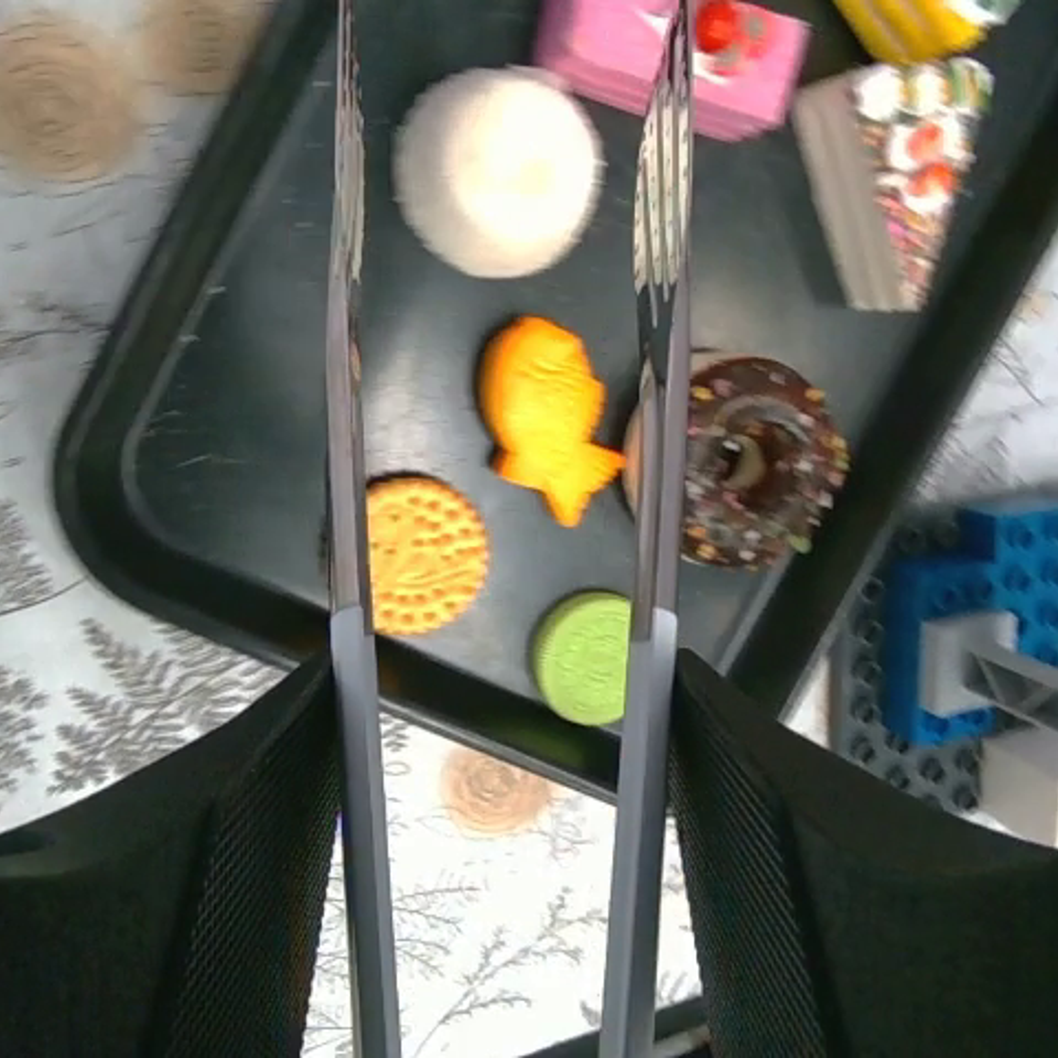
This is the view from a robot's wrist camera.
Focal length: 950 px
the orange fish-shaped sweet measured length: 6.4cm
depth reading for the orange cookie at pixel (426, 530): 28.1cm
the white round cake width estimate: 5.6cm
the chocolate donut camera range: 29.6cm
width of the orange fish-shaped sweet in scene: 3.5cm
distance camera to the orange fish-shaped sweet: 27.6cm
